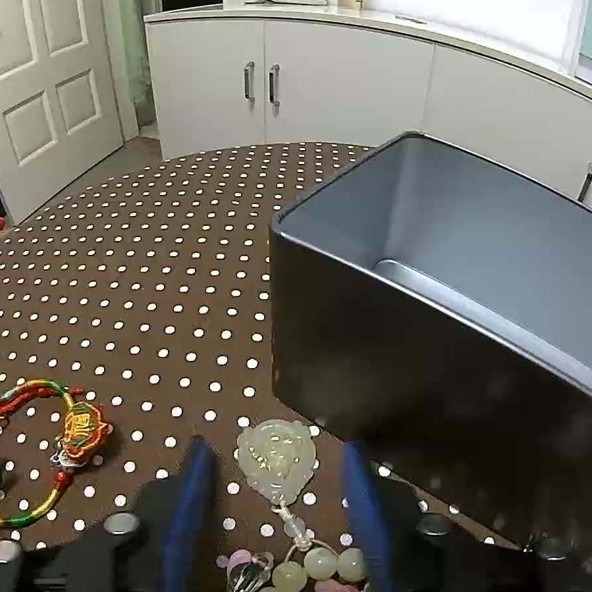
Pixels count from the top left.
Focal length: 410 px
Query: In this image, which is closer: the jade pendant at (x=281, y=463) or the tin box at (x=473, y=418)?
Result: the tin box
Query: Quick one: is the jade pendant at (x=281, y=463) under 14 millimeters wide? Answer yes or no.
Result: no
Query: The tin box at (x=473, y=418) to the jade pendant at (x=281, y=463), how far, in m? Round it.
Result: 0.06 meters
